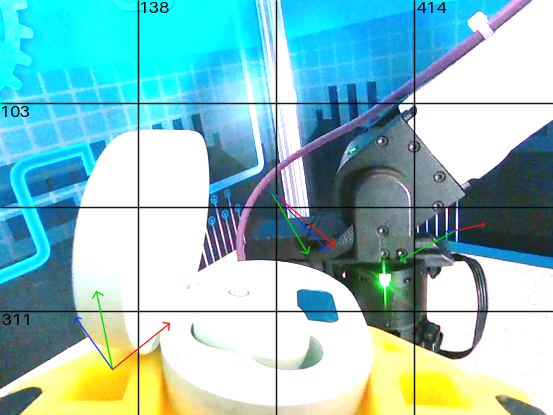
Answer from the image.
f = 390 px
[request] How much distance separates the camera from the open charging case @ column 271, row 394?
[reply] approx. 5 centimetres
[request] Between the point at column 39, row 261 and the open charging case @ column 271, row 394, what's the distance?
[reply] approx. 60 centimetres
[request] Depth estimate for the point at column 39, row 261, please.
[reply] approx. 54 centimetres
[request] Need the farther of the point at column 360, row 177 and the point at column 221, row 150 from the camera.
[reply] the point at column 221, row 150
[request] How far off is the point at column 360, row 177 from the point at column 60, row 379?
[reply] approx. 18 centimetres
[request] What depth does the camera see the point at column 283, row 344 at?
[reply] approx. 6 centimetres
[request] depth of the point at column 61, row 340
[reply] approx. 58 centimetres
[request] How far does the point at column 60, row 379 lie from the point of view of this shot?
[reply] approx. 6 centimetres
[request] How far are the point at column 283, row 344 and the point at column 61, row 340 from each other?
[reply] approx. 64 centimetres
